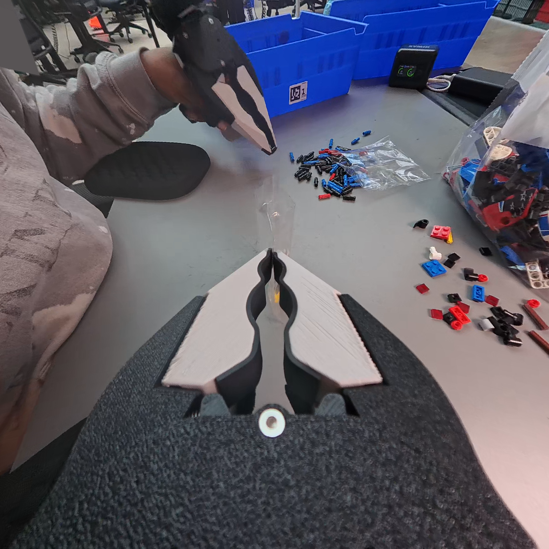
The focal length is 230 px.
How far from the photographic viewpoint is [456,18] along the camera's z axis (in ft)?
1.524

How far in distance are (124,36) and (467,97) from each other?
5.886 meters

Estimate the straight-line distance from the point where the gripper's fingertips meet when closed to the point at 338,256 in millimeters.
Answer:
122

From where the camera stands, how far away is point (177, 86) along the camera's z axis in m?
0.301

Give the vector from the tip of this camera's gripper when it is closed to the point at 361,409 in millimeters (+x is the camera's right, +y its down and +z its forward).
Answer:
(22, 48, -95)

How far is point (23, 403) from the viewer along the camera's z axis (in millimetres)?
189

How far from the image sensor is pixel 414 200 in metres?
0.295

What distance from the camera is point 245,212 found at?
0.303 metres

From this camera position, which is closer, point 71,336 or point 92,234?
point 71,336

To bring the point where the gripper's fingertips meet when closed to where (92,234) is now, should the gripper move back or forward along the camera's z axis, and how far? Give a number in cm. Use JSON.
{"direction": "forward", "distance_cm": 9.8}

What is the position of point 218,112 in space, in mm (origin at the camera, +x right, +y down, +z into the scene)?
(-69, -201, 285)

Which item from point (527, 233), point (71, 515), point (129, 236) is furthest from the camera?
point (129, 236)

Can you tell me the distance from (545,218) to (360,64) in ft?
1.712

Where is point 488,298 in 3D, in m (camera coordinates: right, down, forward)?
(0.195, 0.022, 0.210)

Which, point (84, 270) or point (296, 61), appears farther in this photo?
point (296, 61)

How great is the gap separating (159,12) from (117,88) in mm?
106

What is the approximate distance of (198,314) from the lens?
86 millimetres

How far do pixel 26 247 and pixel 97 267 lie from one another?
6.2 centimetres

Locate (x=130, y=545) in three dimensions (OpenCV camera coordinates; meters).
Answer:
(-0.023, 0.043, 0.037)

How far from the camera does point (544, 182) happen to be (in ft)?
0.656

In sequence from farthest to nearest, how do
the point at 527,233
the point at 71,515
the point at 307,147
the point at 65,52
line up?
the point at 65,52 > the point at 307,147 > the point at 527,233 > the point at 71,515

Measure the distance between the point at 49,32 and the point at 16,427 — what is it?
6.014 metres

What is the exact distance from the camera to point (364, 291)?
226 mm

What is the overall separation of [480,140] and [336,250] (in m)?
0.198

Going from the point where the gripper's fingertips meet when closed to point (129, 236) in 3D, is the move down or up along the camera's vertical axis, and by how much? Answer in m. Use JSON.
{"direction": "up", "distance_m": 0.034}

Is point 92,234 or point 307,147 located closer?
point 92,234

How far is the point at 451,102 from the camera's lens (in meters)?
0.443
